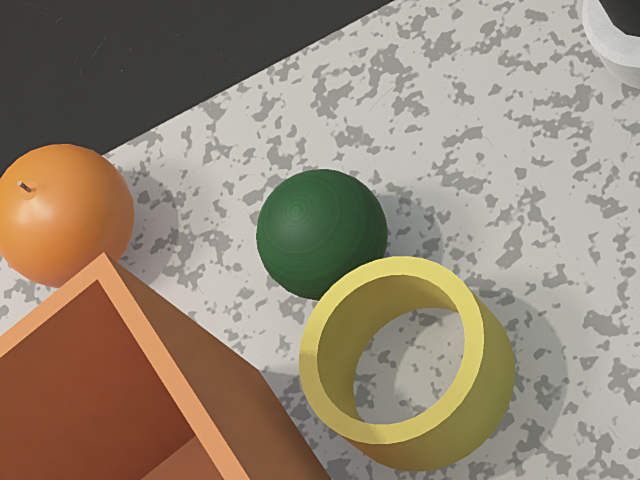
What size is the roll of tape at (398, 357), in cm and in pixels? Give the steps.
Actual size ≈ 10.6 cm
Edges: (330, 288), (483, 442)
Size in pixels = sqrt((483 - 330)^2 + (442 - 288)^2) = 217 px
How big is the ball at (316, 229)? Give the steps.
Actual size ≈ 6.5 cm
Edges: (264, 265), (372, 193)
Size in pixels = sqrt((372 - 264)^2 + (265 - 193)^2) = 130 px
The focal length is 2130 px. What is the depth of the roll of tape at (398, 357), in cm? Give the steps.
Depth = focal length * actual size / size in pixels = 2130 * 10.6 / 217 = 104.0 cm
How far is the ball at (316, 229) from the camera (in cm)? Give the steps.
Depth = focal length * actual size / size in pixels = 2130 * 6.5 / 130 = 106.5 cm
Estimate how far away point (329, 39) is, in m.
1.161
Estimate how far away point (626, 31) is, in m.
1.047
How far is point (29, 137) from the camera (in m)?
2.000
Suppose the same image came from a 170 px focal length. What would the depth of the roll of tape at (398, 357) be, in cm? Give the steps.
Depth = focal length * actual size / size in pixels = 170 * 10.6 / 217 = 8.3 cm
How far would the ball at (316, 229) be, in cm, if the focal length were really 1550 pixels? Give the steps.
Depth = focal length * actual size / size in pixels = 1550 * 6.5 / 130 = 77.5 cm
